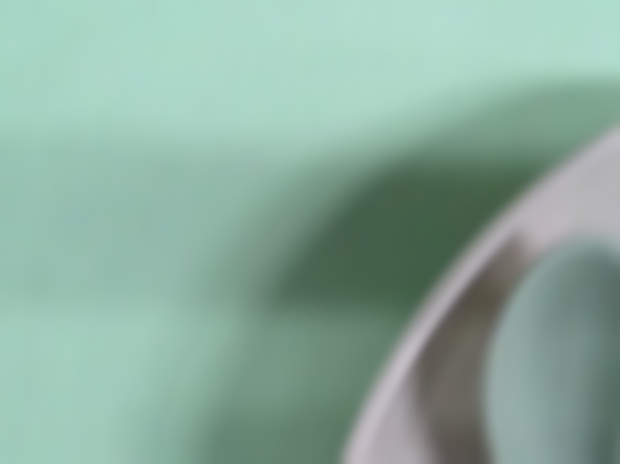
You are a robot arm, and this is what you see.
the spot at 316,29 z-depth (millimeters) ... 163
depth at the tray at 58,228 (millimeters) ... 152
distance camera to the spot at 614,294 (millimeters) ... 160
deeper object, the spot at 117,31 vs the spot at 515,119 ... spot at 515,119
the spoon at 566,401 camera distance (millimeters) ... 161
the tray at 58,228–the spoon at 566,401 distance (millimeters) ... 100
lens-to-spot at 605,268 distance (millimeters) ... 158
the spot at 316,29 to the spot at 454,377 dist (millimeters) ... 71
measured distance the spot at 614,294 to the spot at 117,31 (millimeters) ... 103
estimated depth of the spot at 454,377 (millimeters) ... 165
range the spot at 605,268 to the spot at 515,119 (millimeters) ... 38
